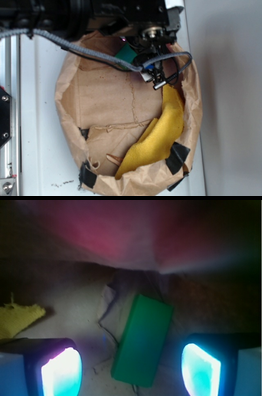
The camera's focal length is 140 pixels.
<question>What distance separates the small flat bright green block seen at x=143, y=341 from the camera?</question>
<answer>Around 3.8 in</answer>
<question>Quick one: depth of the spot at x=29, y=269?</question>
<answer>Around 4.2 in</answer>
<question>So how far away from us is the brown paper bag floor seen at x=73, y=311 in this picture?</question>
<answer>Around 4.3 in</answer>
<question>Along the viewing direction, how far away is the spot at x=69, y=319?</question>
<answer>Around 4.2 in</answer>
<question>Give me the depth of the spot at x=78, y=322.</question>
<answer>Around 4.3 in</answer>
